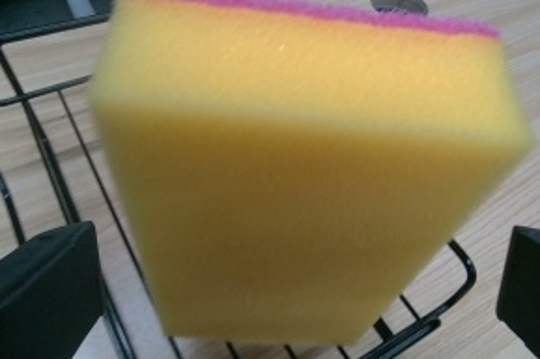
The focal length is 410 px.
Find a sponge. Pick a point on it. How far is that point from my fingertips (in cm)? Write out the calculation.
Where the fingertips would meet: at (292, 240), depth ≈ 11.4 cm
Sponge: at (314, 129), depth ≈ 6.2 cm
Ahead = object depth − fingertip depth = 6.2 − 11.4 = -5.2 cm
Right of the fingertips ≈ -0.1 cm
Down from the fingertips ≈ -2.0 cm
Straight-line distance = √(ahead² + right² + down²) = √((-5.2)² + (-0.1)² + (-2.0)²) = 5.6 cm
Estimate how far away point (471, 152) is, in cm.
6.3
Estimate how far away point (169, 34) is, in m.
0.065
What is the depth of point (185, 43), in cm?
6.4
